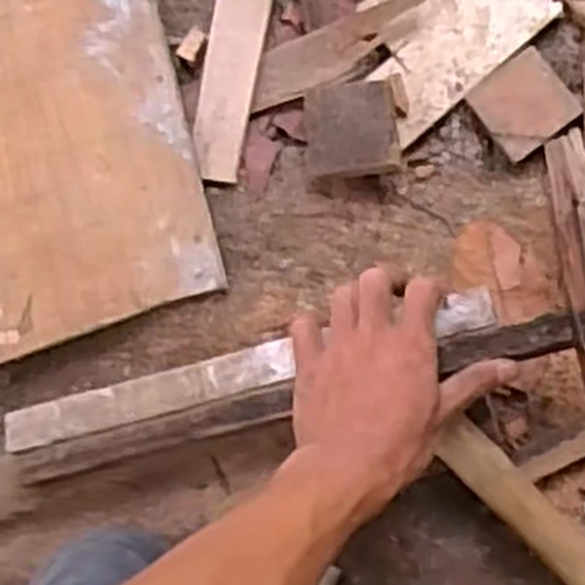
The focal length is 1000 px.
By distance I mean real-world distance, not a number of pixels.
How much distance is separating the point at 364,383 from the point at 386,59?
0.272 metres

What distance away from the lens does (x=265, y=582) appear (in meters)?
0.390

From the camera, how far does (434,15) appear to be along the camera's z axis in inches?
27.58

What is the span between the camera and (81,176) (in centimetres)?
71.5

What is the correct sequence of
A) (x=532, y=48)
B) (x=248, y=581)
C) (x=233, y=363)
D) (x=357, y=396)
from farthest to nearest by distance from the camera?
(x=532, y=48) → (x=233, y=363) → (x=357, y=396) → (x=248, y=581)

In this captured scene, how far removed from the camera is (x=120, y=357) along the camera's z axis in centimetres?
72.2

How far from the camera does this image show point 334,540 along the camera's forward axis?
45.6cm

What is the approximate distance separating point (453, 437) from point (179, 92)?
1.023 ft

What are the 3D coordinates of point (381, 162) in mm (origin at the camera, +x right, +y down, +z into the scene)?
(61, -88, 670)

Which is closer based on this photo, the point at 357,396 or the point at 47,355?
the point at 357,396

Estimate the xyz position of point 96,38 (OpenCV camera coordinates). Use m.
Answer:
(-0.139, -0.182, 0.724)

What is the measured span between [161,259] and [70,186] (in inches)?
3.43

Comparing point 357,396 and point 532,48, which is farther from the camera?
point 532,48

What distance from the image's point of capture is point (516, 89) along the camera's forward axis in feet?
2.218

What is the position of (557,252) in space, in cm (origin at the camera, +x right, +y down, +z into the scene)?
(18.0, -2.7, 66.1)

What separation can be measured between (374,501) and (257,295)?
23.2 cm

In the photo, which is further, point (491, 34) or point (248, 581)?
point (491, 34)

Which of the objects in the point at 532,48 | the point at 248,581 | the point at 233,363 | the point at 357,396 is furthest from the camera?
the point at 532,48

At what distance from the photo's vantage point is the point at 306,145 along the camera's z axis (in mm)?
704

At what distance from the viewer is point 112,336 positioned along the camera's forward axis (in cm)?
72.3

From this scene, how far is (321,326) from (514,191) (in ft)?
0.630

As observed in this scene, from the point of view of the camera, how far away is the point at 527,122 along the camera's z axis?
67.6 cm

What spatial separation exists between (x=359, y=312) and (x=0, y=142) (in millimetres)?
310
